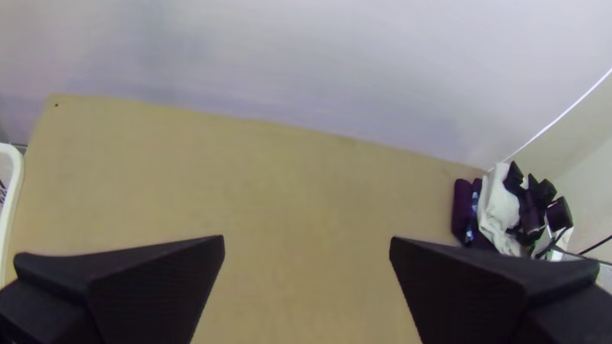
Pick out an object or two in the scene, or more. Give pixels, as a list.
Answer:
- white basket [13,200]

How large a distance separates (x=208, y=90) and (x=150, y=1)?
23.7 centimetres

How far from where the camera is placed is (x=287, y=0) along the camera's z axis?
41.2cm

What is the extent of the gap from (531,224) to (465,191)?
0.20 metres

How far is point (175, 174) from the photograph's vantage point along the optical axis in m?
0.38

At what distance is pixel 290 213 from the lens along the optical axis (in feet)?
1.42

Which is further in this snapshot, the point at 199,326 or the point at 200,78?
the point at 200,78

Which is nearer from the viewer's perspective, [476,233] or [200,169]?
[200,169]

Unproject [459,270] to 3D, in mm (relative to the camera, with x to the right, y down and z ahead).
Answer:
(41, 26, 64)

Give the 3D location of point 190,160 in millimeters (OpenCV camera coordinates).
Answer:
(-176, -17, 404)

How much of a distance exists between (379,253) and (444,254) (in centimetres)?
42.0

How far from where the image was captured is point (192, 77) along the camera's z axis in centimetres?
52.0

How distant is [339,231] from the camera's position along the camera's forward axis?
0.45 metres

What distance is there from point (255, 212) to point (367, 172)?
253 mm

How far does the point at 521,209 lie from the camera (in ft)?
1.63

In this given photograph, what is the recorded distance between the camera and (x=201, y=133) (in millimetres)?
437

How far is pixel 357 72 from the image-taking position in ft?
1.90

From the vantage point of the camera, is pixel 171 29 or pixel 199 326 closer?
pixel 199 326
